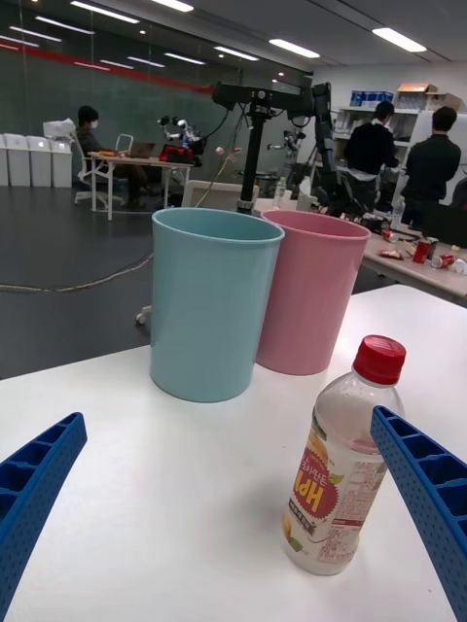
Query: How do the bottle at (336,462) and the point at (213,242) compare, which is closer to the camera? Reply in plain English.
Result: The bottle at (336,462) is closer to the camera.
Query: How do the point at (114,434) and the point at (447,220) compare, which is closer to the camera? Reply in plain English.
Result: The point at (114,434) is closer to the camera.
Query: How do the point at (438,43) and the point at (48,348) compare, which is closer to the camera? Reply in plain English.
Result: The point at (48,348) is closer to the camera.
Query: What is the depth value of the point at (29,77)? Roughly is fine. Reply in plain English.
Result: That's 5.5 metres.
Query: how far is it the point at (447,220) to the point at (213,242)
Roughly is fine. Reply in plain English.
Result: ~2.3 metres
